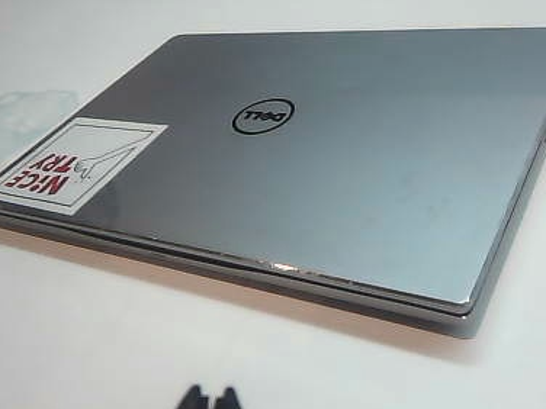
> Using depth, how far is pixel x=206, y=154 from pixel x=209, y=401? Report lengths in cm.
15.7 cm
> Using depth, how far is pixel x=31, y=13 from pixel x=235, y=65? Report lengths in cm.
46.0 cm
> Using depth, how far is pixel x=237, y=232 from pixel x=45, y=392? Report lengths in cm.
11.1 cm
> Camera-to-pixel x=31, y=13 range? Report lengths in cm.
81.6 cm
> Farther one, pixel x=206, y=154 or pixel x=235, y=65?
pixel x=235, y=65
